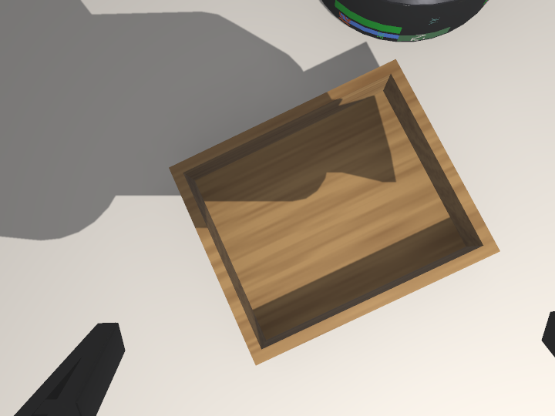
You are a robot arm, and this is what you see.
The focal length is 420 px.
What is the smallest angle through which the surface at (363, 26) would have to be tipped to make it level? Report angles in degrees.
90

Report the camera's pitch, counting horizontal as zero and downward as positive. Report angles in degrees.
82

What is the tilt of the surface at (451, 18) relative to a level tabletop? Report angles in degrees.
90

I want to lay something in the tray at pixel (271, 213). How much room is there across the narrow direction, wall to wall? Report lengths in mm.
73

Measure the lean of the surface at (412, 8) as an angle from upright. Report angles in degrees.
1

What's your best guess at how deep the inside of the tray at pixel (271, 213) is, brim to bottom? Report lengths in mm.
17

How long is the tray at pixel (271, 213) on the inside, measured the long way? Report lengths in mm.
88

